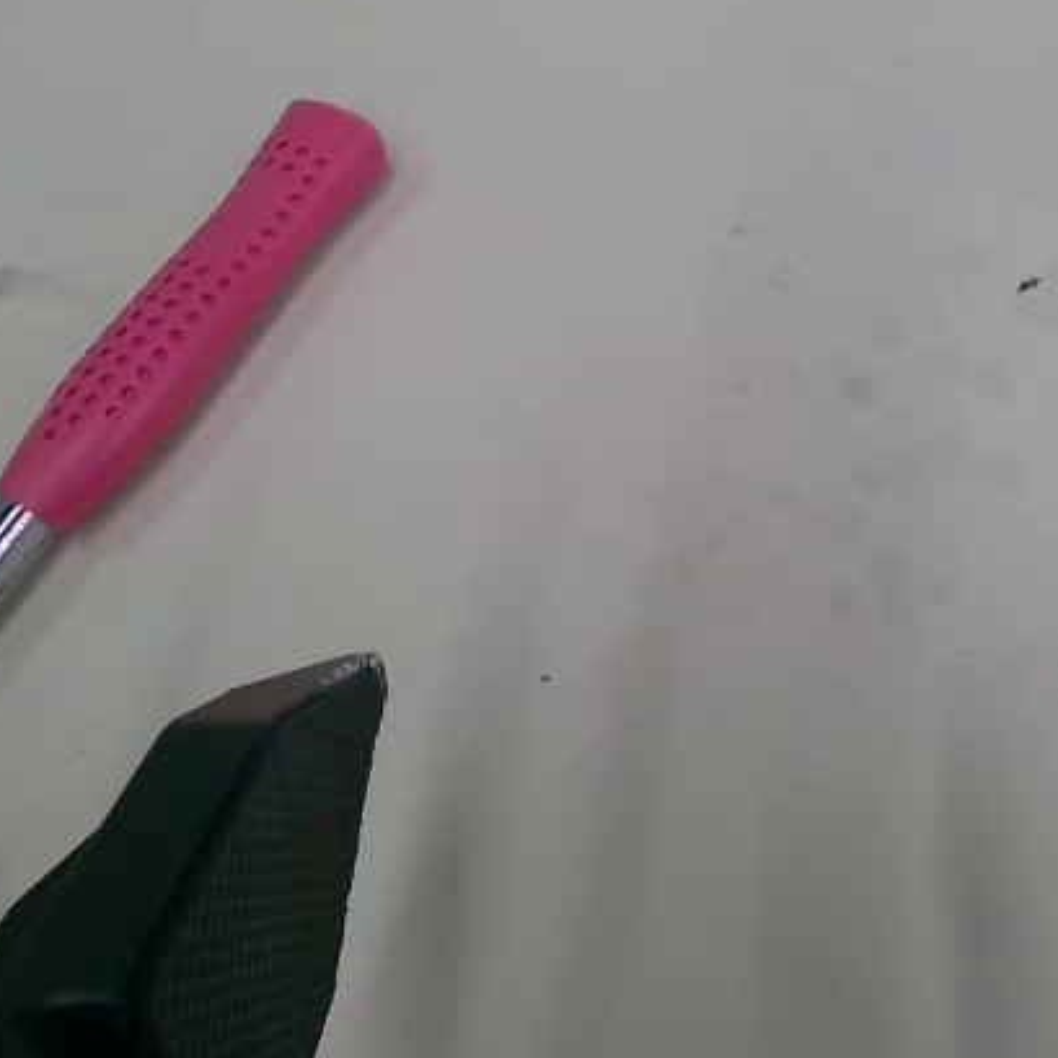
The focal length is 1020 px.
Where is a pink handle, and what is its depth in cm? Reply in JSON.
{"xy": [120, 402], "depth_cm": 18.4}
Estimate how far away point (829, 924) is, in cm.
14.9
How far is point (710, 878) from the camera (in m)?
0.154
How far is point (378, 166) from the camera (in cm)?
21.2
